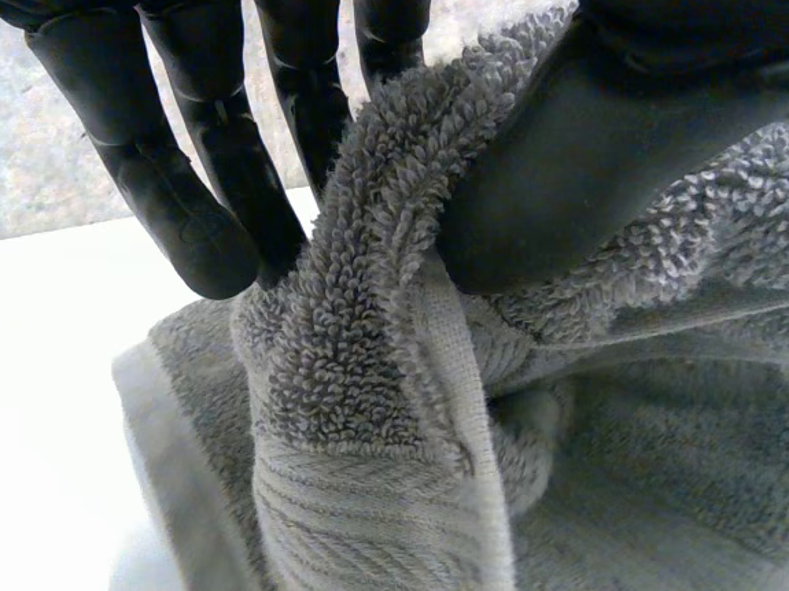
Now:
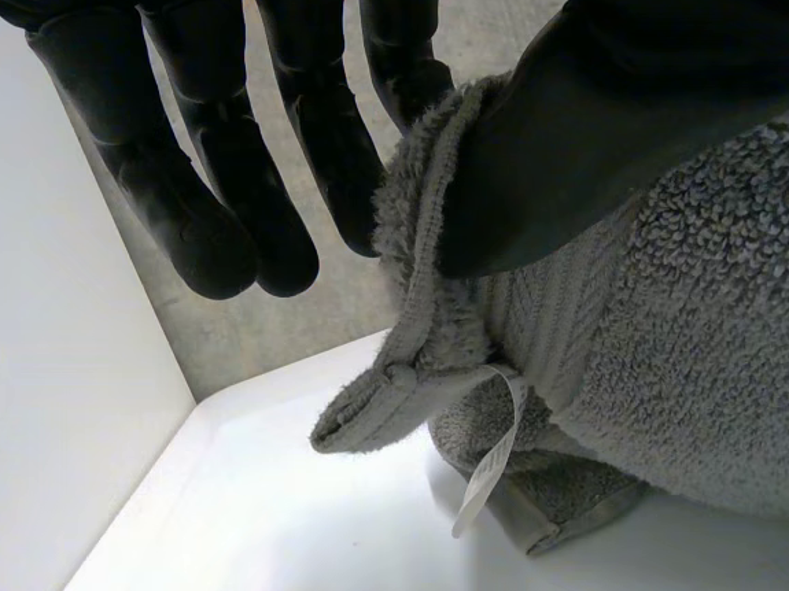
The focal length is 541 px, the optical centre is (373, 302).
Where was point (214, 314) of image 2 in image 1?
out of view
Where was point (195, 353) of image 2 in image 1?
out of view
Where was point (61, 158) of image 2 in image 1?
out of view
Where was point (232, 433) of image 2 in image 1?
out of view
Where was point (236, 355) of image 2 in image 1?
out of view
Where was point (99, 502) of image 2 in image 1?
out of view
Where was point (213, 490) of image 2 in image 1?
out of view
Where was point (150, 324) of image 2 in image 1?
out of view
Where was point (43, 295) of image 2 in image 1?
out of view
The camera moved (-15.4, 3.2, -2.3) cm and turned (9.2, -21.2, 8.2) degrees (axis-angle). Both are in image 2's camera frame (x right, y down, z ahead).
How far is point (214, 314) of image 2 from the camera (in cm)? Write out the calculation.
Same point in image 1: out of view, so can't triangulate
Depth by eye ≈ 72.0 cm
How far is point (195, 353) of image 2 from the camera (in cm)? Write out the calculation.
Same point in image 1: out of view, so can't triangulate
Depth by eye ≈ 72.8 cm
